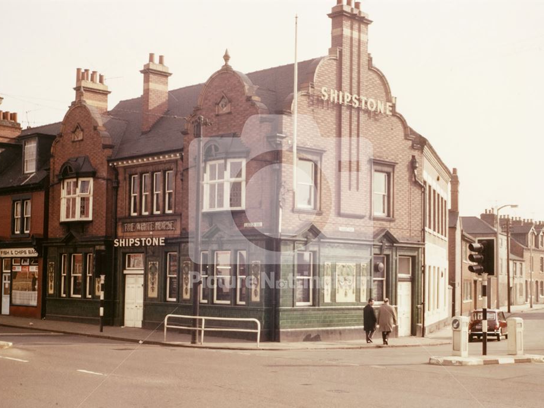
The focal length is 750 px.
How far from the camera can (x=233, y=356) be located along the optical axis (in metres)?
20.1

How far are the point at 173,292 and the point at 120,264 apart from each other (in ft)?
12.8

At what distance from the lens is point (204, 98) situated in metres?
29.2

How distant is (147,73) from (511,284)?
5465cm

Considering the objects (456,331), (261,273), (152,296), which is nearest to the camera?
(456,331)

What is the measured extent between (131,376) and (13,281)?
26.8 metres

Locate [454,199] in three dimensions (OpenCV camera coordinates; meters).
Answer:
(13.13, -0.30, 53.63)

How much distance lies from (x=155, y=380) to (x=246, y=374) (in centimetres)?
215

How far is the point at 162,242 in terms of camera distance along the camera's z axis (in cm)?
3081

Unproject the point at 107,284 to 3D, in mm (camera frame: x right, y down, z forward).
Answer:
(-7337, 3570, 33278)

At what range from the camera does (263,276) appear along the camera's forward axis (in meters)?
26.5

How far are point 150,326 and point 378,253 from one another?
9.90 metres

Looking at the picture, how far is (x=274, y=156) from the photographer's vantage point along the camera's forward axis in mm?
26579

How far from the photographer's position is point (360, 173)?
2899 centimetres

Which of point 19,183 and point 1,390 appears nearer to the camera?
point 1,390

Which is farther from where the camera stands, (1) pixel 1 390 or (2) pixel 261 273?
(2) pixel 261 273

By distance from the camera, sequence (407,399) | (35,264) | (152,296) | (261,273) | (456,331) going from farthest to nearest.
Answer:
1. (35,264)
2. (152,296)
3. (261,273)
4. (456,331)
5. (407,399)

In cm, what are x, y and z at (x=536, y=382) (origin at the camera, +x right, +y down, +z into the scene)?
(539, 363, 1512)

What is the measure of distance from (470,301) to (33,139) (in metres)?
34.3

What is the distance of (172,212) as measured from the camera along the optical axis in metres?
30.9

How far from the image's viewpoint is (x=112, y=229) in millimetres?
33651

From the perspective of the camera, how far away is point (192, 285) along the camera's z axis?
2691cm

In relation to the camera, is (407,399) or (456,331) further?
(456,331)
